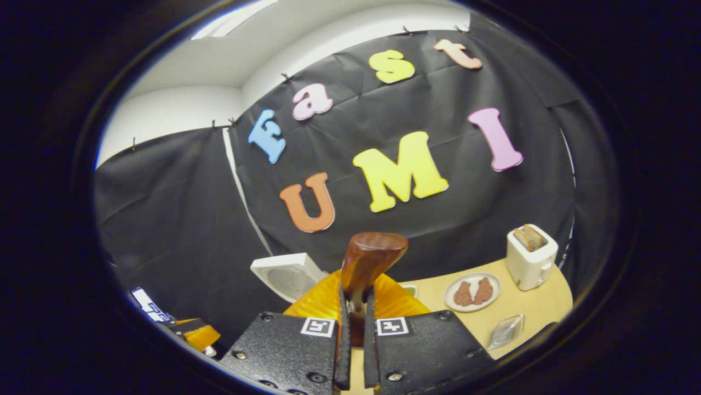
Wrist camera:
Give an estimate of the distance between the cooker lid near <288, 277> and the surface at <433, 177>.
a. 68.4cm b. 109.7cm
a
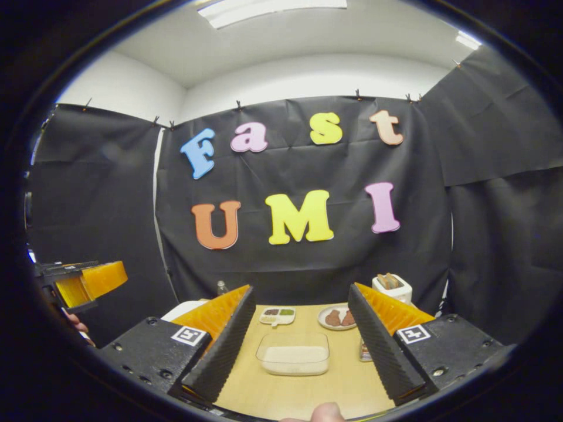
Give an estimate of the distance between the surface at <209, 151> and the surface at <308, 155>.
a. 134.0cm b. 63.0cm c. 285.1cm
b
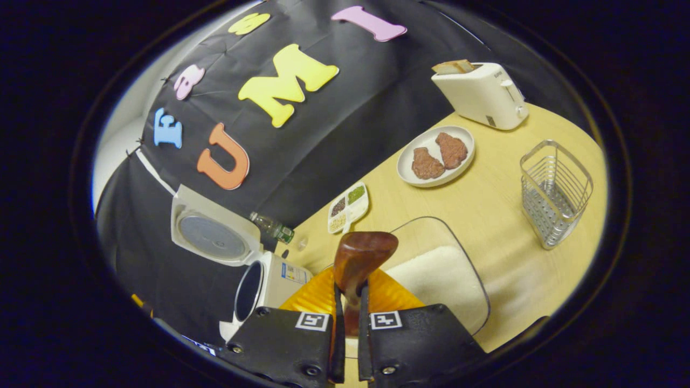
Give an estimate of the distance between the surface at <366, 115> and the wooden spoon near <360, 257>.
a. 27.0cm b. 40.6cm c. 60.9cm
c
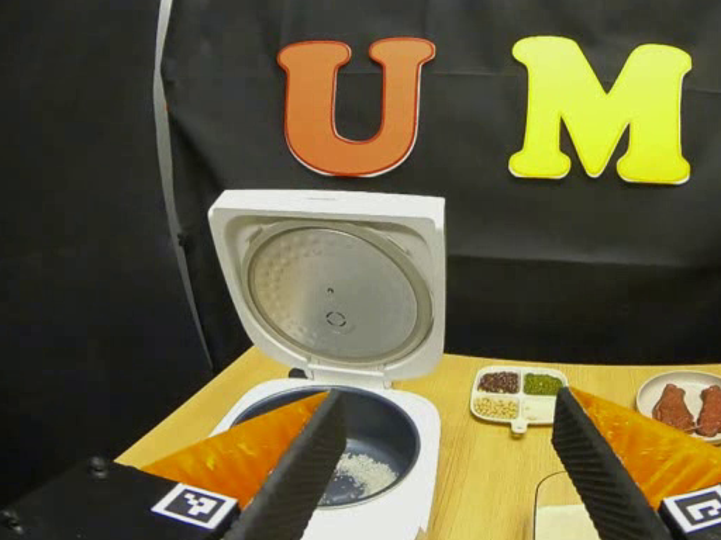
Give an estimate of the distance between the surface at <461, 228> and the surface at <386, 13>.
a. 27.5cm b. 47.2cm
b
